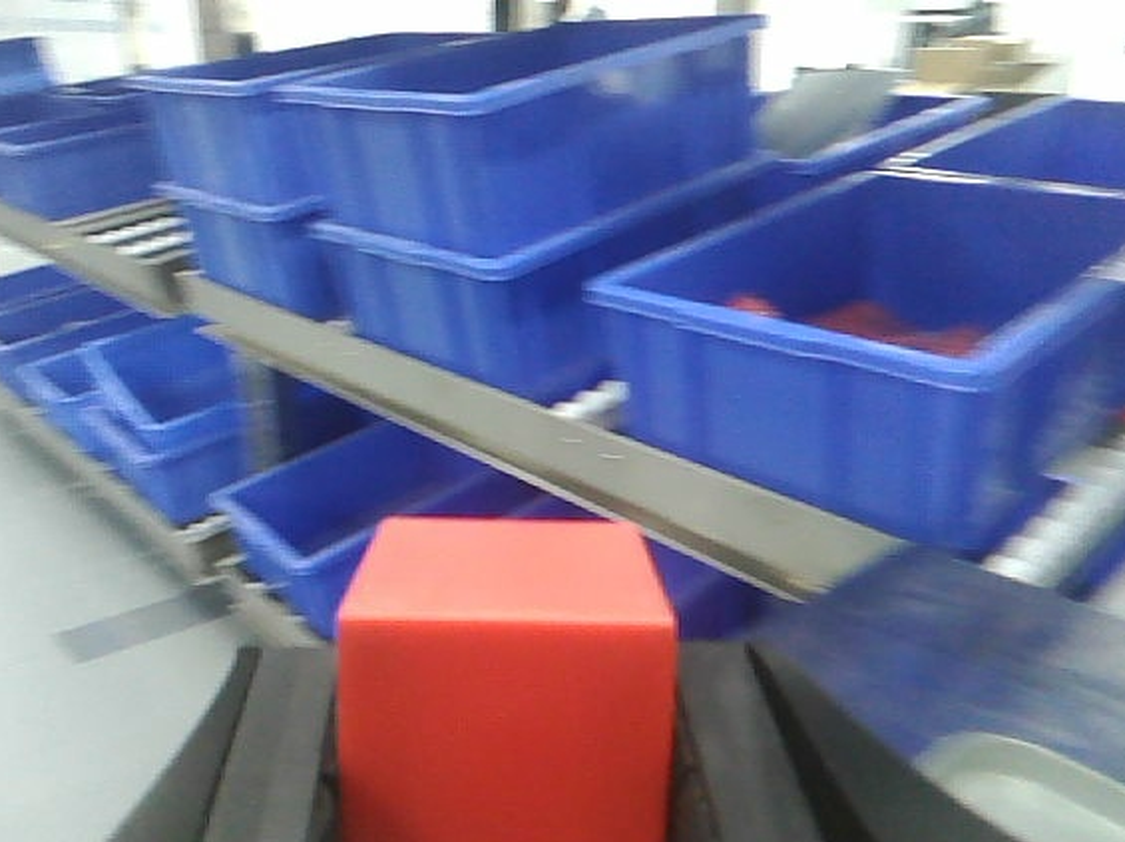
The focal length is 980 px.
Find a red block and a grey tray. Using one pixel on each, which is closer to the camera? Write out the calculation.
Red block: at (506, 719), depth ≈ 10.2 cm
Grey tray: at (1040, 787), depth ≈ 46.2 cm
Comparison: 10.2 < 46.2
Closer to the camera: red block
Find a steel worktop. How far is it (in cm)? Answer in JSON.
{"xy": [940, 620], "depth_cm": 65.3}
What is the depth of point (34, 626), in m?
2.06
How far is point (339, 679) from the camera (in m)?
0.10
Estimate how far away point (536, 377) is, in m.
1.08
